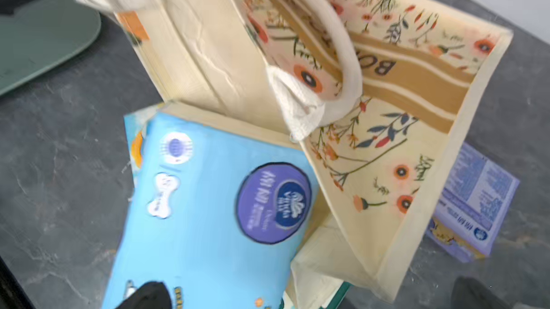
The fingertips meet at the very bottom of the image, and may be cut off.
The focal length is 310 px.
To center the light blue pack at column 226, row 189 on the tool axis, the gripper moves 5 centimeters to the left and 2 centimeters down.
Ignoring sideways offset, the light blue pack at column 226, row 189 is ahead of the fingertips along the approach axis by 7 centimeters.
